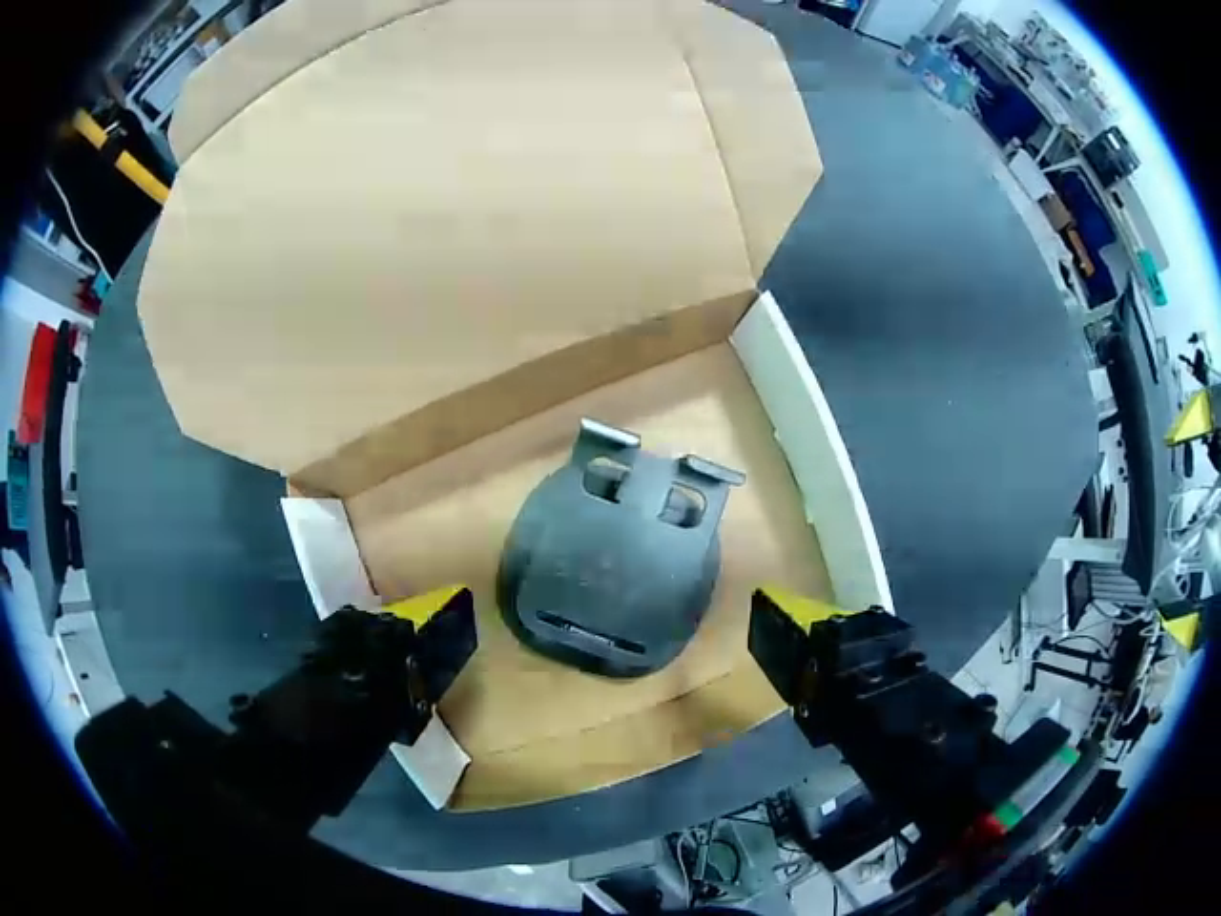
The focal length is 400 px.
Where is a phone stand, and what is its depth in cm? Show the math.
Position in the image: (607, 575)
Opposite edges: (515, 519), (715, 589)
Apparent span = √((715 - 515)² + (589 - 519)²) = 212 px
Actual span ≈ 7.7 cm
Depth = focal length · actual span / apparent span = 400 · 7.7 / 212 = 14.5 cm
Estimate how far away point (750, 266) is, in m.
0.122
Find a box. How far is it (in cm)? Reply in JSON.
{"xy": [811, 449], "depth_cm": 13.4}
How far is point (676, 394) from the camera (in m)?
0.160
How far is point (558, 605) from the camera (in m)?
0.131
